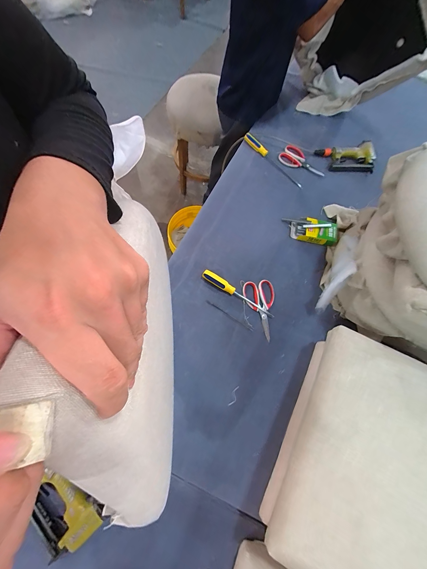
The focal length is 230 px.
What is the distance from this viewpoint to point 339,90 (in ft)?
3.257

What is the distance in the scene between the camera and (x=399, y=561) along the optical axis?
374 mm

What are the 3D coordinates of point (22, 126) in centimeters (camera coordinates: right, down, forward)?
(-17.6, -14.6, 21.0)

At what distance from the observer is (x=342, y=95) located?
1.000 m

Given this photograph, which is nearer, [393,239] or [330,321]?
[393,239]

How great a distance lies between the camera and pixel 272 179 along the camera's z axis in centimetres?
90.6

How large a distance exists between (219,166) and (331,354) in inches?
46.56

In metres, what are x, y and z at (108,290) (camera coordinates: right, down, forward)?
(-0.061, 0.003, 0.132)

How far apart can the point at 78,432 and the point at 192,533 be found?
2.035ft

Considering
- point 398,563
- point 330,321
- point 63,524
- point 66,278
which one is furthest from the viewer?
point 330,321

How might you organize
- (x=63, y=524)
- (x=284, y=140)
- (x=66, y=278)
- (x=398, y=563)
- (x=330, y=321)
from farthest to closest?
(x=284, y=140)
(x=330, y=321)
(x=63, y=524)
(x=398, y=563)
(x=66, y=278)

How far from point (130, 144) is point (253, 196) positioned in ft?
1.976

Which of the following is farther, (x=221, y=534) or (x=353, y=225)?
(x=353, y=225)

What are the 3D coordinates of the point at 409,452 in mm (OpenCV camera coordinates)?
(370, 318, 431)

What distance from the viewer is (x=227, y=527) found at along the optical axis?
53.3 cm

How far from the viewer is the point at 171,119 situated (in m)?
1.348

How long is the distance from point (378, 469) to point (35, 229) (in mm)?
627

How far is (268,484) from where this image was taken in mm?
556

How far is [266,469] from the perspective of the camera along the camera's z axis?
568mm

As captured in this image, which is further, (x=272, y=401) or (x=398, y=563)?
(x=272, y=401)

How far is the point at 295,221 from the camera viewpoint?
0.805m

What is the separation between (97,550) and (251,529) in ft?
1.174

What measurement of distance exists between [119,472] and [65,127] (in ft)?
1.148
